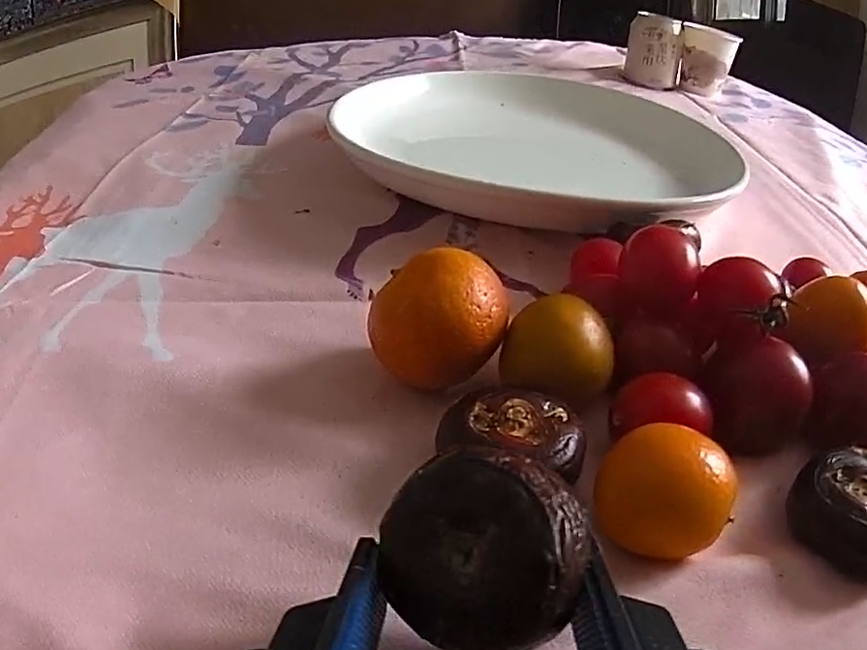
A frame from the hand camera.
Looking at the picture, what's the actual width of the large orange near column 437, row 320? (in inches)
1.8
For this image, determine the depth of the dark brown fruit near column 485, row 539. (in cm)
10.2
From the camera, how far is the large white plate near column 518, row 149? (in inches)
14.6
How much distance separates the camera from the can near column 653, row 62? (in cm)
58.9
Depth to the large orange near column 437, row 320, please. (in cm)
17.5
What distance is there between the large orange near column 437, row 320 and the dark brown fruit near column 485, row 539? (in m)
0.088
